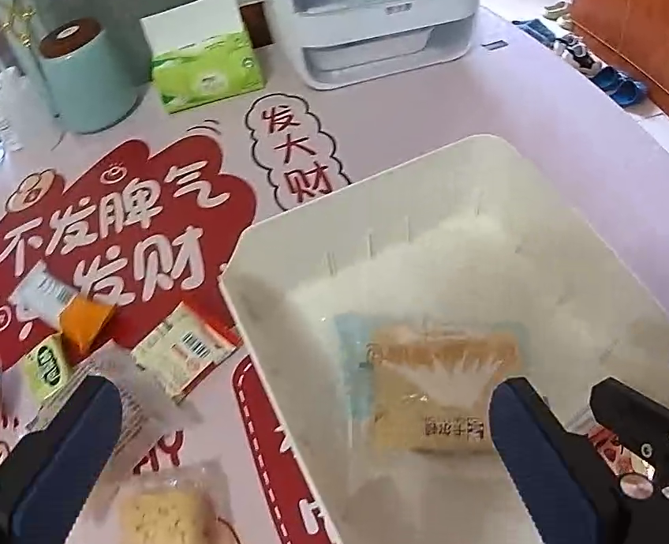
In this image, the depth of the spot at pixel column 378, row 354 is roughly 327 mm.
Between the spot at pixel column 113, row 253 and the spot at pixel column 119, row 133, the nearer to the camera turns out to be the spot at pixel column 113, row 253.
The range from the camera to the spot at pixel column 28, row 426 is 341 mm.
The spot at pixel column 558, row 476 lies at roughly 80 mm from the camera.
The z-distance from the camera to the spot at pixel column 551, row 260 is 358 mm.
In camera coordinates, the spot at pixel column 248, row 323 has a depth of 307 mm.
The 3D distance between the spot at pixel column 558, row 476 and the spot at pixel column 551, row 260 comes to 310 mm.
